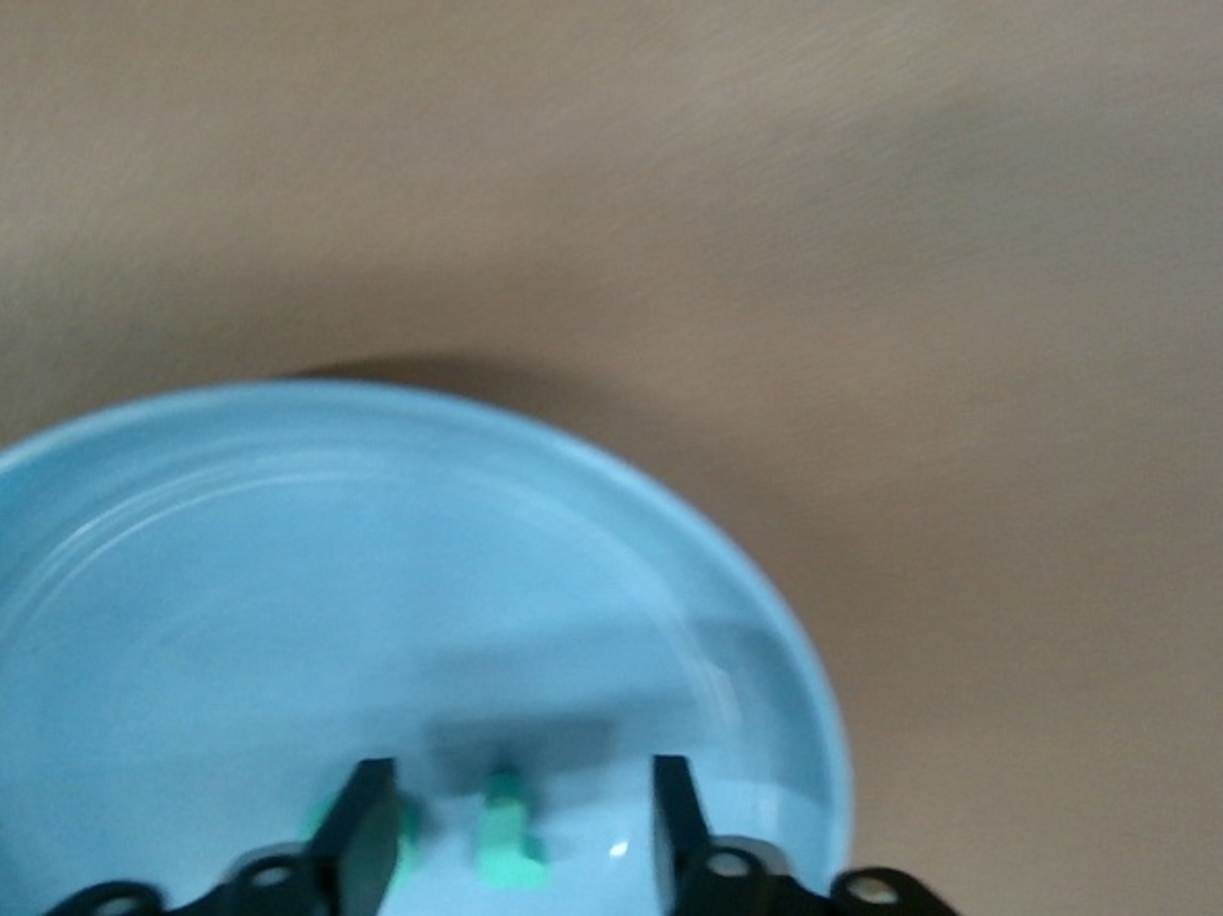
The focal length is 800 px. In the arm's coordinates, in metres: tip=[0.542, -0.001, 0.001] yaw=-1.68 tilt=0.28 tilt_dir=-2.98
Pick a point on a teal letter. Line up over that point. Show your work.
Teal letter: pixel (512, 839)
Going straight down, the gripper lands at: (524, 778)
Gap right in the image ≈ -0.004 m
Gap up in the image ≈ -0.010 m
Image right, in the arm's axes = (cos(yaw), sin(yaw)) = (cos(-1.68), sin(-1.68)) = (-0.109, -0.994)
Image up, in the arm's axes = (-sin(yaw), cos(yaw)) = (0.994, -0.109)
Move = gap right × image right + gap up × image up = -0.004 × (-0.109, -0.994) + (-0.010) × (0.994, -0.109) = (-0.010, 0.005) m
Goal = tip + move = (0.542, -0.001) + (-0.010, 0.005) = (0.532, 0.004) m
Length of the move = √((-0.010)² + 0.005²) = 0.011 m
Lined up before moving (within 0.02 m)? 0.011 < 0.02, so yes
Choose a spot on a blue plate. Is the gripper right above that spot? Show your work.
Blue plate: pixel (160, 614)
Going straight down, the gripper lands at: (524, 778)
Gap right in the image ≈ -0.069 m
Gap up in the image ≈ 0.044 m
Image right, in the arm's axes = (cos(yaw), sin(yaw)) = (cos(-1.68), sin(-1.68)) = (-0.109, -0.994)
Image up, in the arm's axes = (-sin(yaw), cos(yaw)) = (0.994, -0.109)
Move = gap right × image right + gap up × image up = -0.069 × (-0.109, -0.994) + 0.044 × (0.994, -0.109) = (0.051, 0.064) m
Goal = tip + move = (0.542, -0.001) + (0.051, 0.064) = (0.593, 0.063) m
Length of the move = √(0.051² + 0.064²) = 0.082 m
Lined up (within 0.02 m)? 0.082 ≥ 0.02, so no
